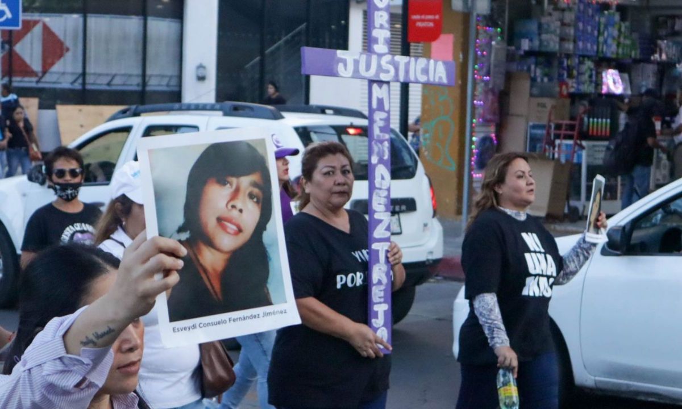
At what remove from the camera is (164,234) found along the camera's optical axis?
2203 millimetres

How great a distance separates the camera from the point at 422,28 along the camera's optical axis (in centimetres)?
1306

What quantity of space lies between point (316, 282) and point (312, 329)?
0.18 meters

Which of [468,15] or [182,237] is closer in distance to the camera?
[182,237]

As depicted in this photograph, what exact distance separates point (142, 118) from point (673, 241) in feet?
15.6

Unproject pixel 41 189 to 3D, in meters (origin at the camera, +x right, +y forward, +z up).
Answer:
(-2.73, 9.62, 0.14)

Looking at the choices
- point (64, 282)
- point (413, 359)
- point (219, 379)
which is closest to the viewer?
point (64, 282)

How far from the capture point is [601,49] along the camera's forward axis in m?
16.9

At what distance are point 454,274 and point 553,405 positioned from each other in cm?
760

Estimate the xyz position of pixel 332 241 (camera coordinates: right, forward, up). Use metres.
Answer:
(-0.04, 4.20, -0.15)

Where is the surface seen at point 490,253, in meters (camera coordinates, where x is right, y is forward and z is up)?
(0.66, 4.62, -0.21)

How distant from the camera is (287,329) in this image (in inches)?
167

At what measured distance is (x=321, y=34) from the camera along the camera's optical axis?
72.7 ft

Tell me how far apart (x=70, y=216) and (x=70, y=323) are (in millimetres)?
4413

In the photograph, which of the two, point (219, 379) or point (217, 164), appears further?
point (219, 379)

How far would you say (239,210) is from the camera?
7.84ft

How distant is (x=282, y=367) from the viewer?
13.7 ft

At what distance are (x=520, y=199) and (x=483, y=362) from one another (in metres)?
0.76

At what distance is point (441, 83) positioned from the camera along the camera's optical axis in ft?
14.6

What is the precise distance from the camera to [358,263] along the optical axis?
4.20 metres

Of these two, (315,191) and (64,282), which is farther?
(315,191)

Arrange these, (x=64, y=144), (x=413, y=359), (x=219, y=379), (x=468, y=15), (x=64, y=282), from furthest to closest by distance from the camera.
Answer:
(x=64, y=144) → (x=468, y=15) → (x=413, y=359) → (x=219, y=379) → (x=64, y=282)

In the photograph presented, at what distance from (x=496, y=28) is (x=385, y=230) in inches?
487
